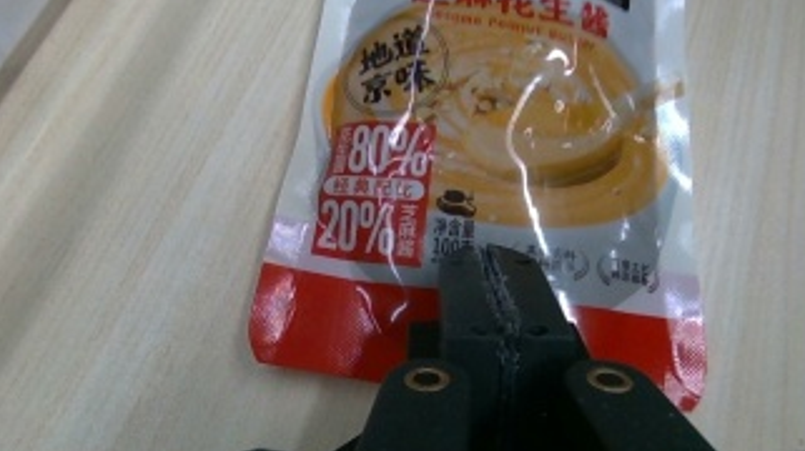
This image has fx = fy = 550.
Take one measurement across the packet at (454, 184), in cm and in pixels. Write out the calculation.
True size ≈ 9.5 cm
Edges: (284, 184), (690, 184)
Apparent size = 690 - 284 = 406 px
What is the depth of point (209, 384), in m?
0.107
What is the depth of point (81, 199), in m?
0.116
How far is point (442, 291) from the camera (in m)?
0.085
